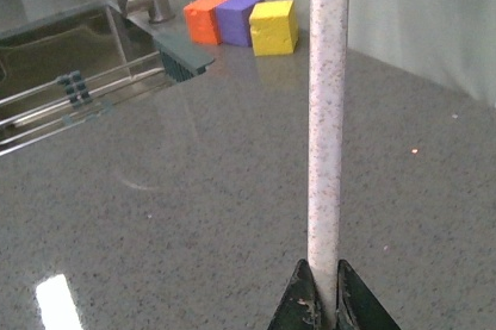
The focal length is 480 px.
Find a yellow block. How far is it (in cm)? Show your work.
Pixel: (274, 30)
Endpoints: (271, 1), (275, 53)
Apparent size = √((275 - 271)² + (53 - 1)²) = 52 px
True size ≈ 8.1 cm
Distance from the camera = focal length × true size / apparent size = 480 × 8.1 / 52 = 74.8 cm
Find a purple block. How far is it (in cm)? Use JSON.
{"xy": [235, 12], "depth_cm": 74.4}
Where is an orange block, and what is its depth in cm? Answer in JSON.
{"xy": [200, 12], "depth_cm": 77.8}
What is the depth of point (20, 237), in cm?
47.3
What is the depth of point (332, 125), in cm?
8.4
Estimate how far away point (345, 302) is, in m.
0.08
